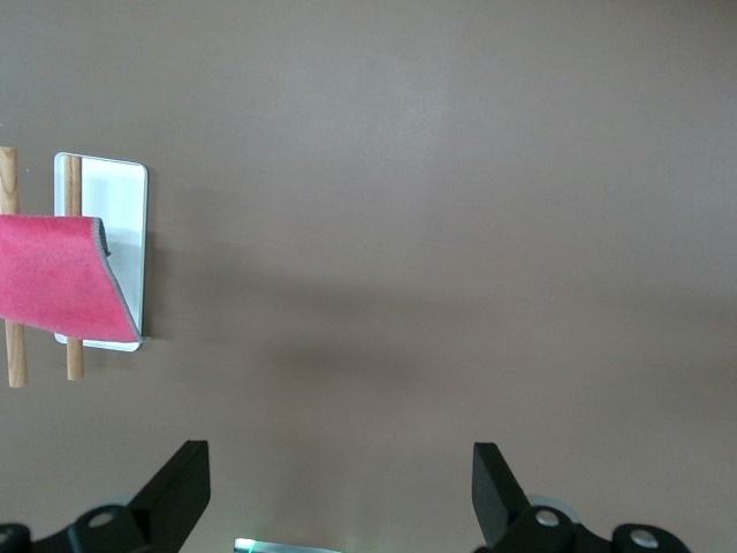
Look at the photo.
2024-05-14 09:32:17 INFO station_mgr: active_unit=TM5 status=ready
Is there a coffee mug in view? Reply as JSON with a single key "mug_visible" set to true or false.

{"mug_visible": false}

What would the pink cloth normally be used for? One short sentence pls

It's normally used for wiping or drying things.

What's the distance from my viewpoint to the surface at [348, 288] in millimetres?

573 millimetres

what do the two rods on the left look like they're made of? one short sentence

They look like they're made of wood.

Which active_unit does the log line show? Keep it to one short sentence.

The active unit in the log is TM5.

